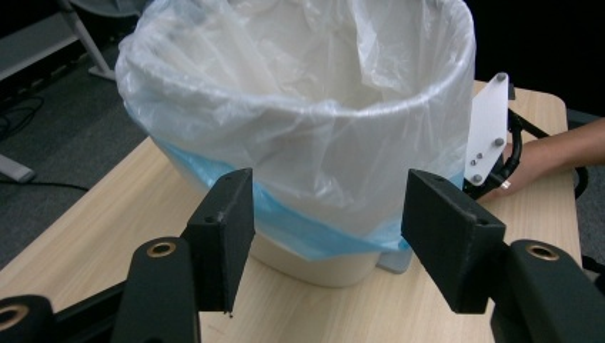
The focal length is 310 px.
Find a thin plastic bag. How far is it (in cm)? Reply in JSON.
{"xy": [311, 90], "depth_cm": 33.8}
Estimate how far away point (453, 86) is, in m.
0.153
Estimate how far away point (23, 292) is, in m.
0.348
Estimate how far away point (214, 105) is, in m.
0.152
